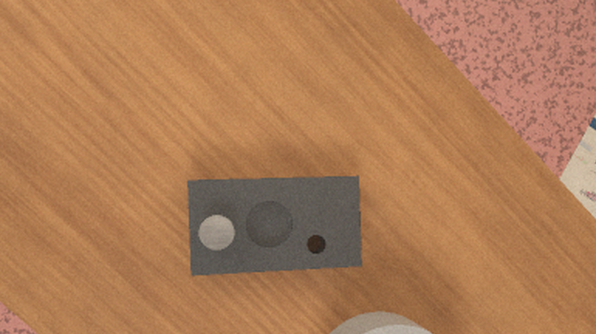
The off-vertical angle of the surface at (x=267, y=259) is 90 deg.
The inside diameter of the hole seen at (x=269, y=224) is 3 cm.
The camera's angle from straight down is 9 deg.
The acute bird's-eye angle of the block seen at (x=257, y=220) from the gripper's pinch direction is 3 deg.
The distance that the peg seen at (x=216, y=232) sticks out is 1 cm.
